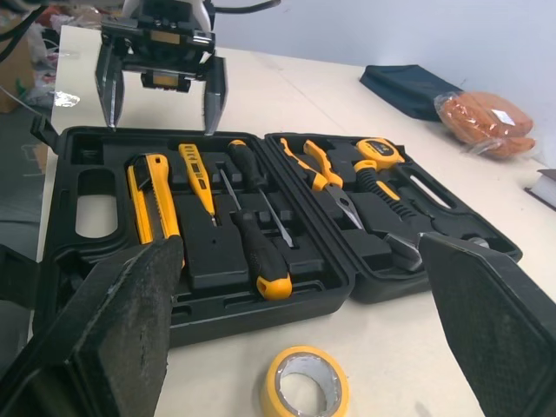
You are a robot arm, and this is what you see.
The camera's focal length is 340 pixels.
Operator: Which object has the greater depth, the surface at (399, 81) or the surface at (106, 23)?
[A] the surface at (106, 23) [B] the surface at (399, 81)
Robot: B
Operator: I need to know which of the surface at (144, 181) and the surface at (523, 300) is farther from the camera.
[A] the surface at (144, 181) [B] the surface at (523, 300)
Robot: A
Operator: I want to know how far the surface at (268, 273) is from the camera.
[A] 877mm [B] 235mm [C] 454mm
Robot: B
